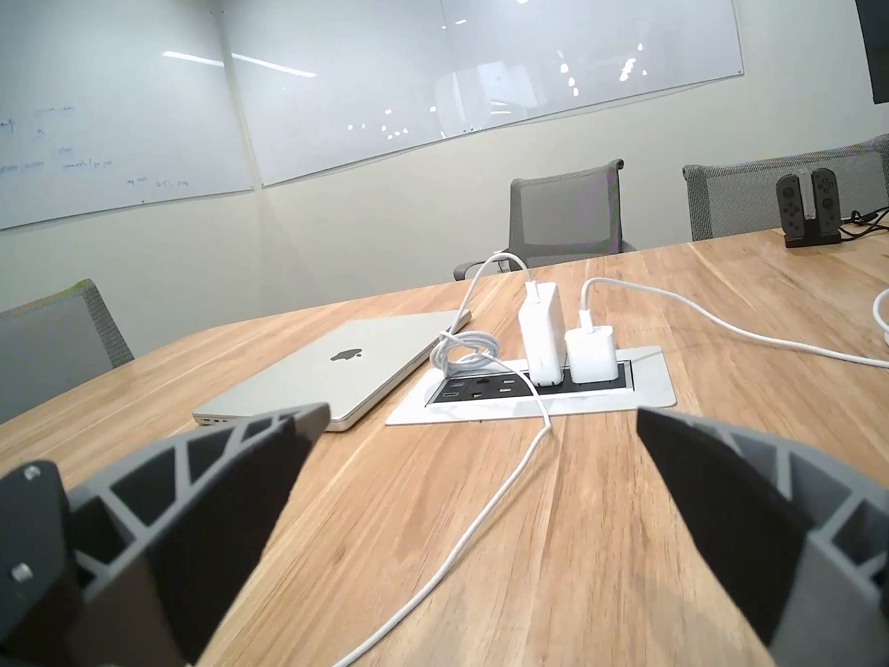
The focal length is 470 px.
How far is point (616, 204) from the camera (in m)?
1.44
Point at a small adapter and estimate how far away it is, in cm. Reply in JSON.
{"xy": [539, 315], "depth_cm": 40.1}
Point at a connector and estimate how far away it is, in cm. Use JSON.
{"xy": [591, 345], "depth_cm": 40.5}
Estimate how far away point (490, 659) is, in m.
0.18
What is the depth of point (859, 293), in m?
0.46
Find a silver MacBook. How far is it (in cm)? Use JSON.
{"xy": [349, 369], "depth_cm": 53.7}
